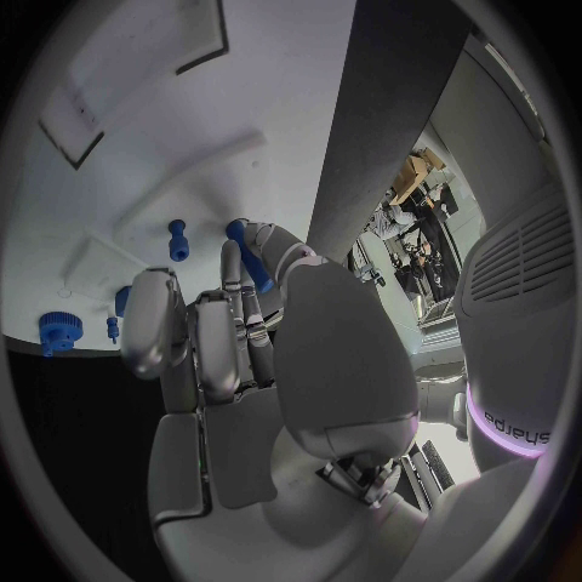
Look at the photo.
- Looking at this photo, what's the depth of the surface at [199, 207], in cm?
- 9.3 centimeters
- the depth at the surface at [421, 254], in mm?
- 1985 millimeters
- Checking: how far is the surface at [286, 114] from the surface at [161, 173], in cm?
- 7.6 centimeters
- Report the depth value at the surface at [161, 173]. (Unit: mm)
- 65 millimeters
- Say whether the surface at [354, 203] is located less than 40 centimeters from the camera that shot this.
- yep
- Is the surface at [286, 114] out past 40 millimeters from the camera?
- yep
